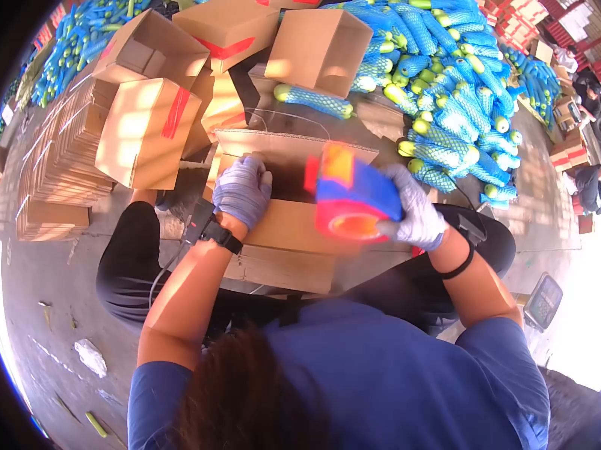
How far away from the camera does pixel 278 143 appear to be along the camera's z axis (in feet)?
1.228

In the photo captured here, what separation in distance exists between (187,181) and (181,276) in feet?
1.795

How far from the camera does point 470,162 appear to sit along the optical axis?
0.716 meters

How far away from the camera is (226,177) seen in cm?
36.9

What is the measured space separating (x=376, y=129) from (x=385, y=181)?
649mm

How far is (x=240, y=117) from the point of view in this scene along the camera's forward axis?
69.4cm

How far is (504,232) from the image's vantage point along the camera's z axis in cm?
36.1

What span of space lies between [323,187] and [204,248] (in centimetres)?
19.9

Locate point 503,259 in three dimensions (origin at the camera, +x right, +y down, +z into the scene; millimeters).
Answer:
(421, 72, 340)

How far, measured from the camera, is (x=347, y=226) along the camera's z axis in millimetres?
312

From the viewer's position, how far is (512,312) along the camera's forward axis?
0.237 m

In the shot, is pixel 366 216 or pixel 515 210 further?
pixel 515 210

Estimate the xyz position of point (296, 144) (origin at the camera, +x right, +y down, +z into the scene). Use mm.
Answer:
(-9, -130, 356)

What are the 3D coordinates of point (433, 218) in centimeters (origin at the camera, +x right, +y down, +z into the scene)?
(18.6, -1.0, 28.6)

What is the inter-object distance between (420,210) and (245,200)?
0.849ft

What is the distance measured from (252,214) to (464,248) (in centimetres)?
34.1

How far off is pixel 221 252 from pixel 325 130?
2.137 feet

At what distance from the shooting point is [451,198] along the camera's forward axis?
32.10 inches

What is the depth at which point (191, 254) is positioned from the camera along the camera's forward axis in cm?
32.1
